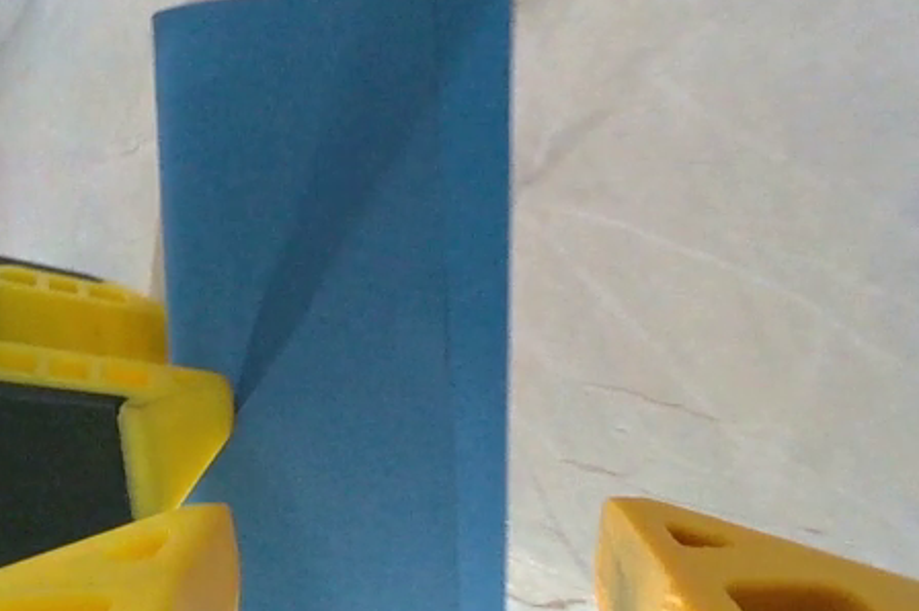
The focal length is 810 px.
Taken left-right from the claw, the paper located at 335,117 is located 1.7 cm to the left.
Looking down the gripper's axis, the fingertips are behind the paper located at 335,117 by 11.3 cm.
